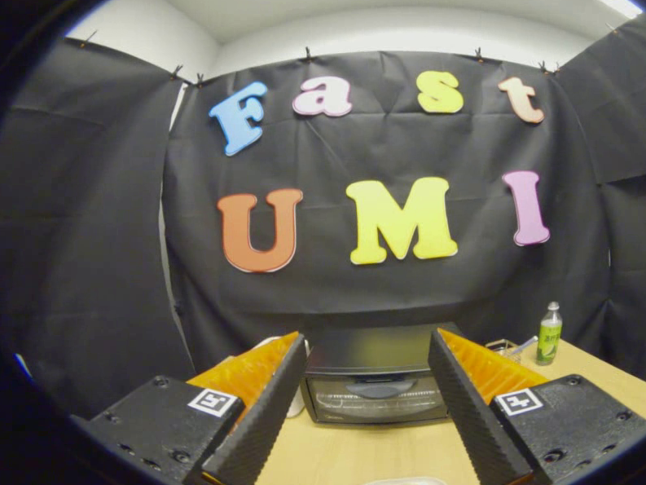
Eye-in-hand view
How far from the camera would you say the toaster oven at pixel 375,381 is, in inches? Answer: It's roughly 14.4 inches from the lens.
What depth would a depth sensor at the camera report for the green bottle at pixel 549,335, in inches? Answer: Depth: 17.0 inches.
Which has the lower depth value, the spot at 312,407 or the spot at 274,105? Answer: The spot at 312,407 is closer.
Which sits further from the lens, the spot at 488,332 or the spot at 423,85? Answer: The spot at 423,85 is further away.
